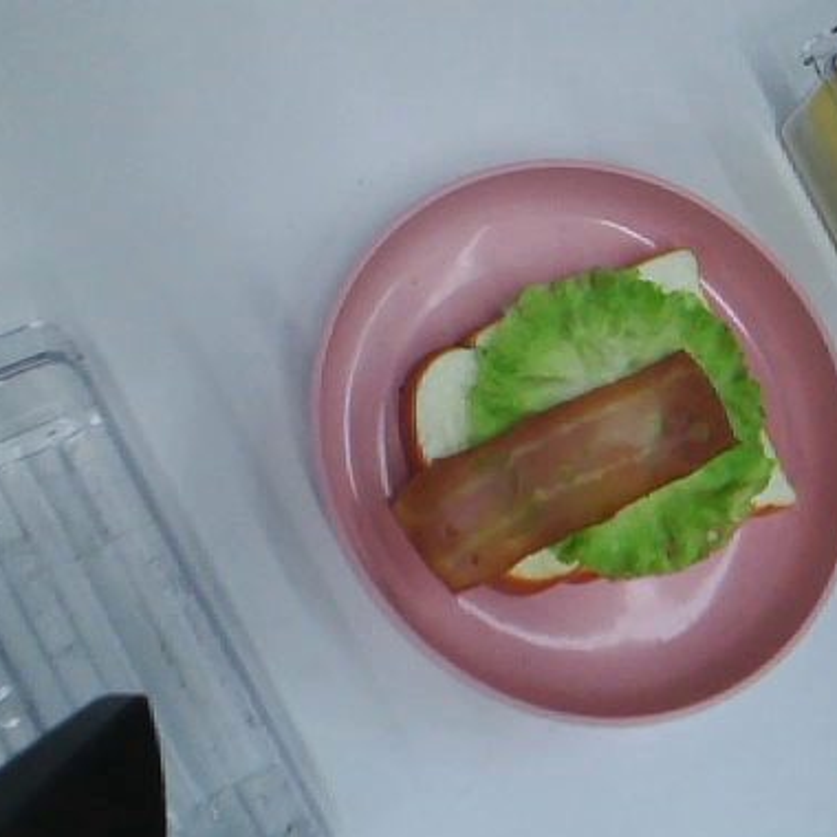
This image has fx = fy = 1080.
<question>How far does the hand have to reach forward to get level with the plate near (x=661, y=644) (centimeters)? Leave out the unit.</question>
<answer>25.4</answer>
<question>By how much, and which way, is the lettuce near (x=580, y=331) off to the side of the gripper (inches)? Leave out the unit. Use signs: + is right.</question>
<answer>+1.2</answer>
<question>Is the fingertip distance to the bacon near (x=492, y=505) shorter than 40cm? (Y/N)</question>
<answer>Y</answer>
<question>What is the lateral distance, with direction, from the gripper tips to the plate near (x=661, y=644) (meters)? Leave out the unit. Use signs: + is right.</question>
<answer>+0.061</answer>
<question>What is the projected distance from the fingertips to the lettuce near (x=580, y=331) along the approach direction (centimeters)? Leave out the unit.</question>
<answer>28.7</answer>
